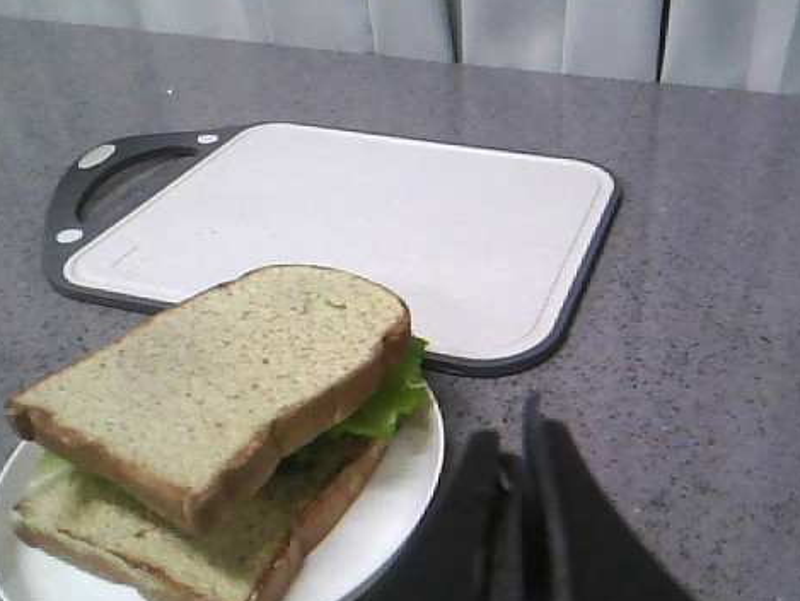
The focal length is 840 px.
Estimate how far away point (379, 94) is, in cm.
75.1
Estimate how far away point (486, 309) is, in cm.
46.8
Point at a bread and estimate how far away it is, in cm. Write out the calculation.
Pixel: (188, 410)
Opposite edges: (95, 472), (398, 298)
Size in pixels = sqrt((398 - 95)^2 + (472 - 298)^2) = 349 px
Actual size ≈ 13.8 cm
Depth = focal length * actual size / size in pixels = 840 * 13.8 / 349 = 33.2 cm
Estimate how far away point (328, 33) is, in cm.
83.8
